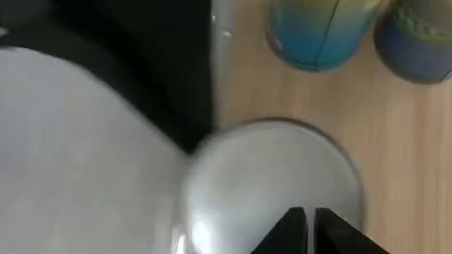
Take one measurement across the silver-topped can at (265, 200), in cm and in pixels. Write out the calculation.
True size ~ 6.8 cm
Endpoints: (181, 198), (364, 203)
Size in pixels = sqrt((364 - 181)**2 + (203 - 198)**2) = 183 px
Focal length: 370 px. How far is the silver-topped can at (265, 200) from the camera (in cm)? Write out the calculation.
Distance = focal length * true size / size in pixels = 370 * 6.8 / 183 = 13.7 cm
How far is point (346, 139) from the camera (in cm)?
24.2
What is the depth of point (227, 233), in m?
0.134
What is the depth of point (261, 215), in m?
0.137
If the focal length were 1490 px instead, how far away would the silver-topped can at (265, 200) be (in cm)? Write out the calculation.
Distance = focal length * true size / size in pixels = 1490 * 6.8 / 183 = 55.4 cm
